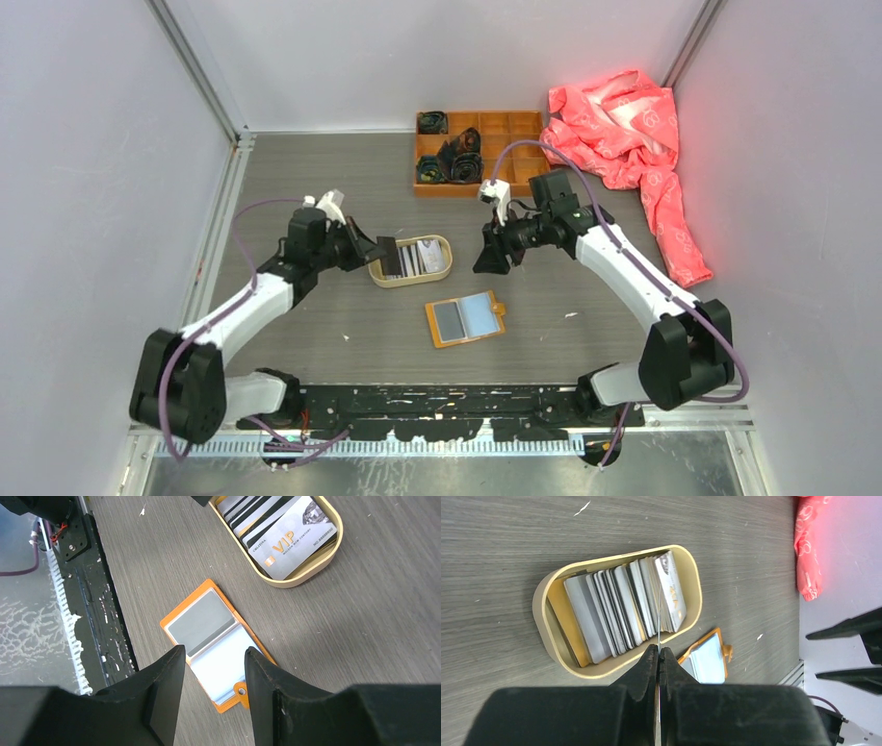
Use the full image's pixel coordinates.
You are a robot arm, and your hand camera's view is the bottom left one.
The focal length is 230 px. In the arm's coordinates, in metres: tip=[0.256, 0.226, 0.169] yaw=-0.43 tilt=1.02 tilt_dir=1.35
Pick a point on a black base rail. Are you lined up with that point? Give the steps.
Black base rail: pixel (78, 558)
Going straight down, the gripper lands at: (254, 650)
Error right in the image ≈ -0.332 m
Error up in the image ≈ 0.174 m
Image right, in the arm's axes = (cos(yaw), sin(yaw)) = (cos(-0.43), sin(-0.43)) = (0.909, -0.417)
Image up, in the arm's axes = (-sin(yaw), cos(yaw)) = (0.417, 0.909)
Move = error right × image right + error up × image up = -0.332 × (0.909, -0.417) + 0.174 × (0.417, 0.909) = (-0.229, 0.297) m
New position = tip + move = (0.256, 0.226) + (-0.229, 0.297) = (0.027, 0.523) m
Distance to move = √((-0.229)² + 0.297²) = 0.375 m
Lined up (within 0.02 m)? 0.375 ≥ 0.02, so no
